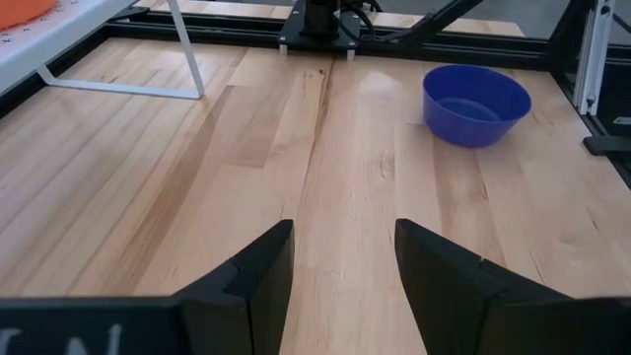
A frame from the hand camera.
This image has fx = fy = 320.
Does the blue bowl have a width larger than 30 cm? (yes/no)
no
